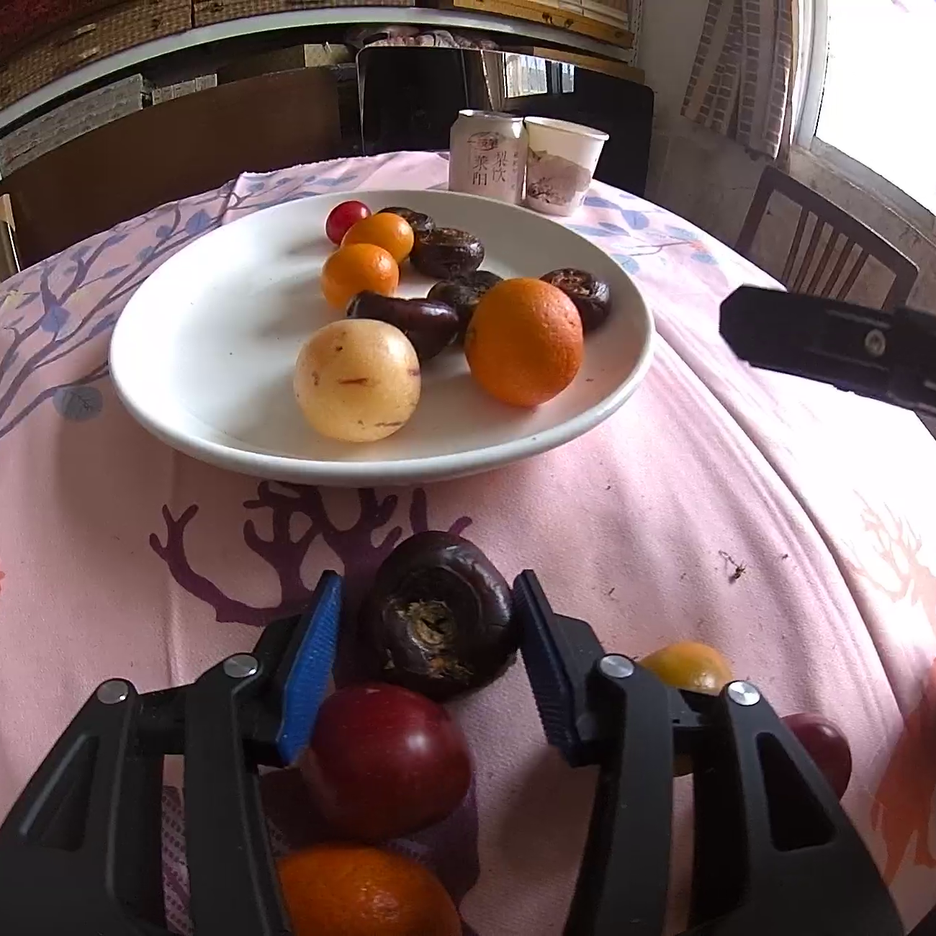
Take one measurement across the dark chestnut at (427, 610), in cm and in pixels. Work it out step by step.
Actual size ≈ 4.1 cm
Edges: (372, 585), (514, 650)
Apparent size = √((514 − 372)² + (650 − 585)²) = 156 px
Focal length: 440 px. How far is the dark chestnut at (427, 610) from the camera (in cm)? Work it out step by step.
Distance from the camera = focal length × actual size / apparent size = 440 × 4.1 / 156 = 11.6 cm
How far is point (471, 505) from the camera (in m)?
0.151
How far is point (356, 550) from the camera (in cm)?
13.9
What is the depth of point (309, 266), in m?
0.244
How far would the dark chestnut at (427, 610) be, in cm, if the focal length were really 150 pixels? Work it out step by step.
Distance from the camera = focal length × actual size / apparent size = 150 × 4.1 / 156 = 3.9 cm
